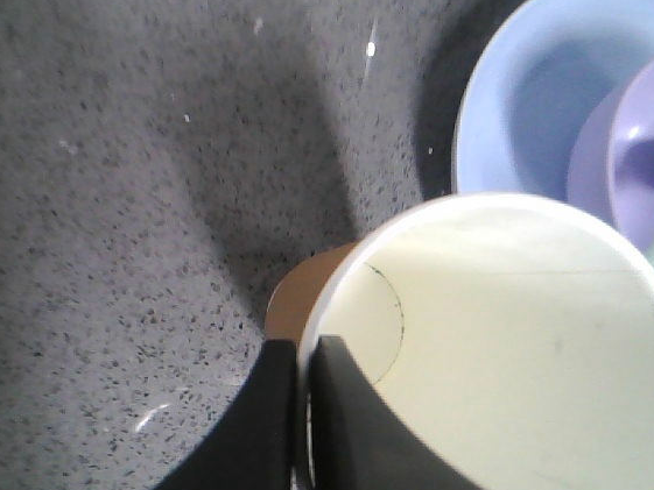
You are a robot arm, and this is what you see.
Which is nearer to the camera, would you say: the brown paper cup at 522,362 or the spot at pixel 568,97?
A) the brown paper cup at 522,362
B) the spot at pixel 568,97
A
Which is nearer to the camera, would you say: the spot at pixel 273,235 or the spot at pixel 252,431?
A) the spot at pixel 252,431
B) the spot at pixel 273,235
A
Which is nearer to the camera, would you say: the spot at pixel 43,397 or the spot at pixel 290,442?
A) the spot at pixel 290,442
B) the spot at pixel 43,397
A
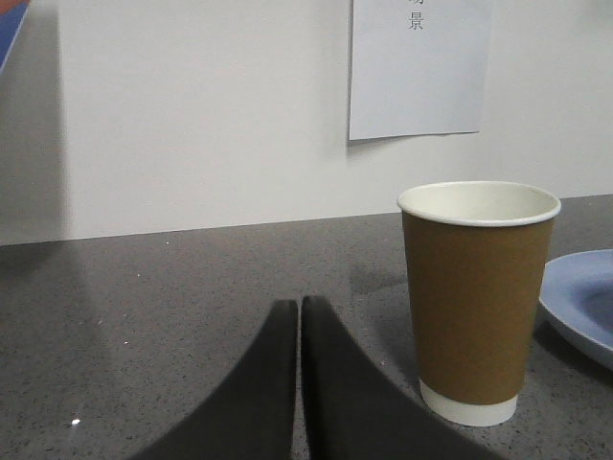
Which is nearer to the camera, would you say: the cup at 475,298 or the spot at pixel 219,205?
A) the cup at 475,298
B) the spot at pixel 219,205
A
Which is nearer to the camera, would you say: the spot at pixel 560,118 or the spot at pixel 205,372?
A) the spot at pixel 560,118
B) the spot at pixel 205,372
B
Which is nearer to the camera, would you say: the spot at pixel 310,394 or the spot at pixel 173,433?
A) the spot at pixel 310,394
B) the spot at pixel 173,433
B
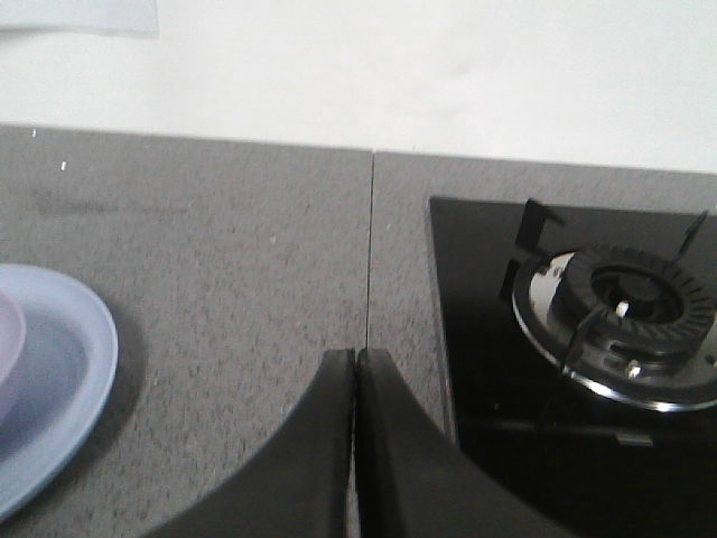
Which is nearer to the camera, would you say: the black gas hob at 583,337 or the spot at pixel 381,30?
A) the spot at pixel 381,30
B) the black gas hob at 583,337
B
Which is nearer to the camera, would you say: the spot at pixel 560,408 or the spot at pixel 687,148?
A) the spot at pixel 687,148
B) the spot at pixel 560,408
B
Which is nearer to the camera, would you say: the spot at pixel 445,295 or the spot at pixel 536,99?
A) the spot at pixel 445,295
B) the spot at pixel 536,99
A
